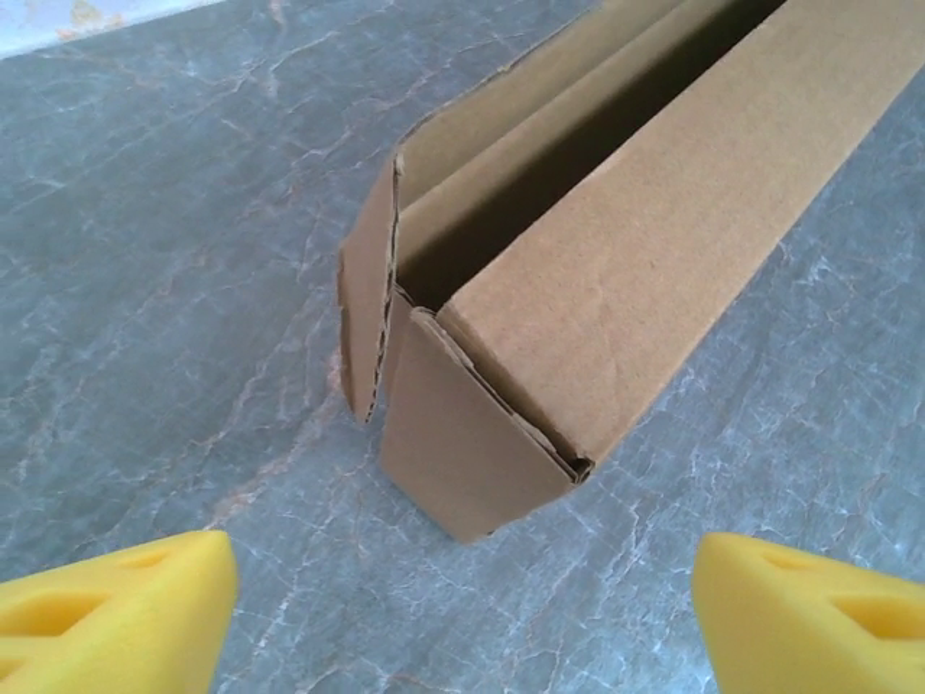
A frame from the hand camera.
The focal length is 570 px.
**Question:** How far is the plain brown cardboard paper box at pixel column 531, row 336 from me, looking through this camera? No need to be exact.
**Answer:** 13 cm

**Question:** How much higher or lower than the tool line is the plain brown cardboard paper box, as seen by the wrist camera? No need to be exact.
**Answer:** 2 cm up

**Question:** Is the plain brown cardboard paper box sitting left or right of the fingertips?
**Answer:** right

